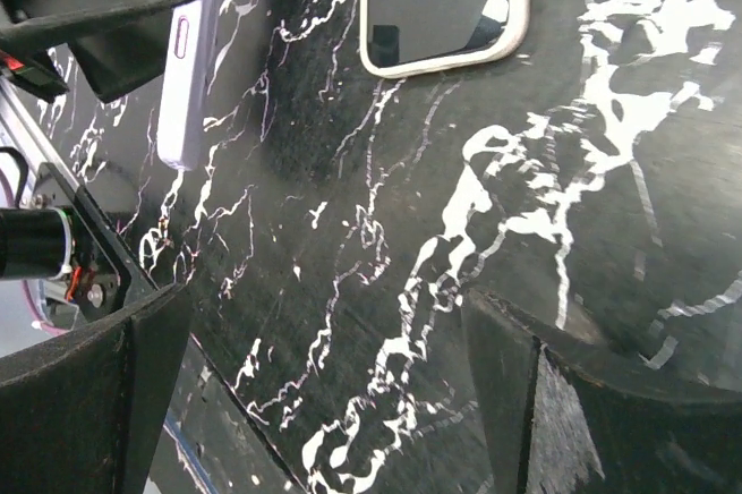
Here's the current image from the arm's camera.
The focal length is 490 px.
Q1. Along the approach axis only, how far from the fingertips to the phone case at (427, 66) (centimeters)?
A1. 11.0 centimeters ahead.

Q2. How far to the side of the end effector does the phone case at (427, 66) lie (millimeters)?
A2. Just about 43 millimeters right.

